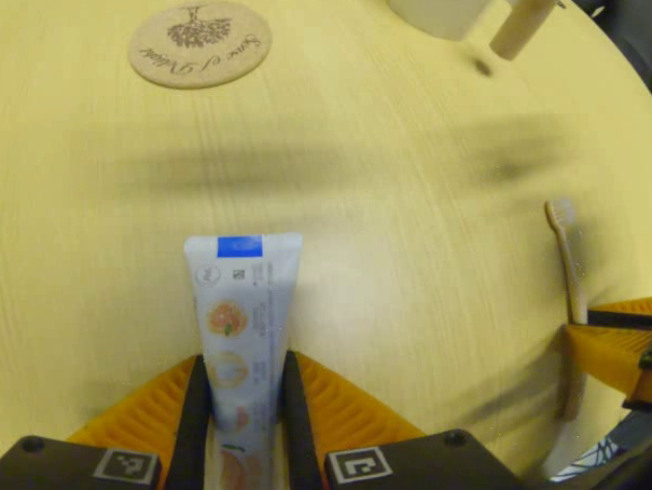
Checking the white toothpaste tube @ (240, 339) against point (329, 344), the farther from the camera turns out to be point (329, 344).
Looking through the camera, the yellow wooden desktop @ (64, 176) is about 153 millimetres away.
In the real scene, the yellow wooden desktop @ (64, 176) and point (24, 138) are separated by 54 millimetres, point to point.
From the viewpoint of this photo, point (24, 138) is 149 millimetres away.
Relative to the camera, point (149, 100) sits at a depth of 173 millimetres.
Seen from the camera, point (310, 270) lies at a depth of 175 millimetres.
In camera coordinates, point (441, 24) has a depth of 219 millimetres.
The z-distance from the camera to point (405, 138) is 203 millimetres.
